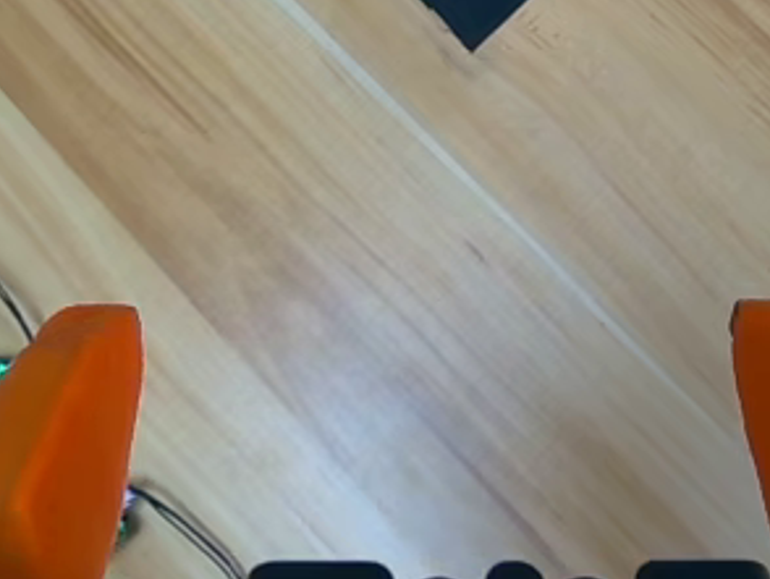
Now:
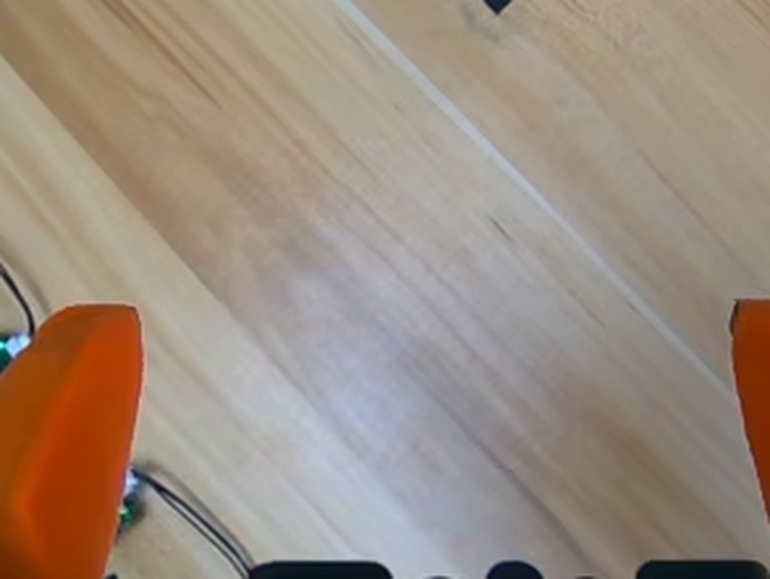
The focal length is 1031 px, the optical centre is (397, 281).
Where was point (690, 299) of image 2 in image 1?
[656, 319]
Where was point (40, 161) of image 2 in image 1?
[42, 193]
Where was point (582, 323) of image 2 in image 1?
[555, 340]
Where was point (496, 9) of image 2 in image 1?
[470, 47]
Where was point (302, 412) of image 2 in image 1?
[291, 429]
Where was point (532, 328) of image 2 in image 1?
[508, 346]
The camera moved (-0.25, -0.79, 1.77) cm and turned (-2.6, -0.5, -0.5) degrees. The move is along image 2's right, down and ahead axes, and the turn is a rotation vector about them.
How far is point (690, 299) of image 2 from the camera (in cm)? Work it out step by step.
Same point in image 1: (656, 319)
Lens distortion: small
With the camera's turn undone = (656, 319) rotated by (2.6, 0.5, 0.5) degrees = (665, 275)
Shift in x = 665 - 690 = -25 px
Pixels from centre = 665 - 397 = 268 px
Depth = (focal length · move right - pixels from centre · move ahead) / shift = (1031 · (-0.25) - 268 · 1.77) / (-25) = (-257.75 - 474.36) / (-25) = -732.11 / (-25) = 29.3 cm
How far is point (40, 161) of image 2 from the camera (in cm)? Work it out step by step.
Same point in image 1: (42, 193)
Lens distortion: small
With the camera's turn undone = (42, 193) rotated by (2.6, 0.5, 0.5) degrees = (51, 143)
Shift in y = 143 - 161 = -18 px
Pixels from centre = 143 - 281 = -138 px
Depth = (focal length · move down - pixels from centre · move ahead) / shift = (1031 · (-0.79) - (-138) · 1.77) / (-18) = (-814.49 - (-244.26)) / (-18) = -570.23 / (-18) = 31.7 cm
